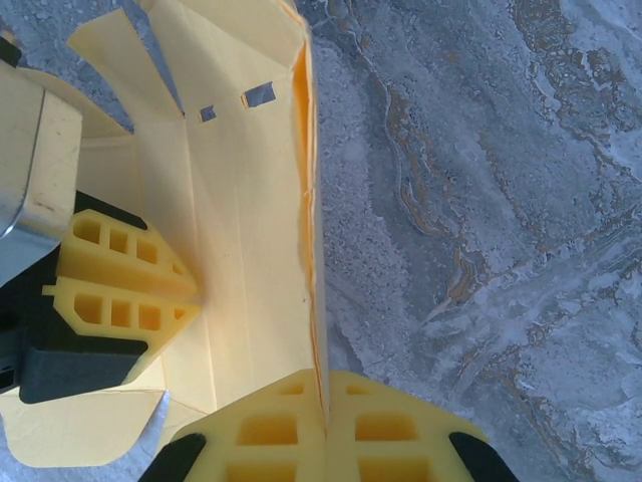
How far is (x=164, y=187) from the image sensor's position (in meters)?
0.19

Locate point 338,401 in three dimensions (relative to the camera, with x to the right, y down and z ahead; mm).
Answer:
(3, 31, 75)

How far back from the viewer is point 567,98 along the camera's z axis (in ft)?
0.70

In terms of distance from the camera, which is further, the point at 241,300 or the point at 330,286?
the point at 330,286

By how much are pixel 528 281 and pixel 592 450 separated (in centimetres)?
10.0

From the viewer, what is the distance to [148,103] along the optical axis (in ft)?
0.59

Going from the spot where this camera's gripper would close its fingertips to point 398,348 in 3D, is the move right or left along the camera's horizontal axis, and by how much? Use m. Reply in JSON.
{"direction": "right", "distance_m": 0.041}

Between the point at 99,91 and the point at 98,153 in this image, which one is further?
the point at 99,91

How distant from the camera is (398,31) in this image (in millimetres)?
216

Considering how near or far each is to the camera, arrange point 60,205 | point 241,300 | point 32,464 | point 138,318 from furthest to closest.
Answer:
point 32,464 → point 241,300 → point 138,318 → point 60,205

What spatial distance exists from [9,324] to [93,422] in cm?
12.1

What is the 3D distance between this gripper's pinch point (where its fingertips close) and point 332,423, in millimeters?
27

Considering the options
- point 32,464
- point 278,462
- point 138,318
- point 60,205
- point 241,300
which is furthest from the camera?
point 32,464

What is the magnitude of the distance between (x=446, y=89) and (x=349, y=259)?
0.11m

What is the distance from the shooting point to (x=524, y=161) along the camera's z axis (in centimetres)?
21.5

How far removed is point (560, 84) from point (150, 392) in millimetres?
282

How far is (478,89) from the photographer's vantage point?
0.21 meters

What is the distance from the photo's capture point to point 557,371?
0.21 metres

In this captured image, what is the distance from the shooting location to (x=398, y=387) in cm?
21.7

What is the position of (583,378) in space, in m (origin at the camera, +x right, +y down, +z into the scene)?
(0.145, 0.076, 0.215)

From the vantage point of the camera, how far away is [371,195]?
0.22 metres

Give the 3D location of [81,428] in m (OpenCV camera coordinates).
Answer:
(-0.127, 0.099, 0.205)

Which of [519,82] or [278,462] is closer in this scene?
[278,462]

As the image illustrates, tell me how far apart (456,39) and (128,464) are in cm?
30.1

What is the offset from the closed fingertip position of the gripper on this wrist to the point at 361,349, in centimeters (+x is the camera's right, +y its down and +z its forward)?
(2.1, 2.5, 12.4)

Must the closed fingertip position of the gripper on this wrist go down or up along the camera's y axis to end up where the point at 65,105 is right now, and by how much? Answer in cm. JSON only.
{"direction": "up", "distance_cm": 6.7}

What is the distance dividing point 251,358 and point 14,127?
0.436 feet
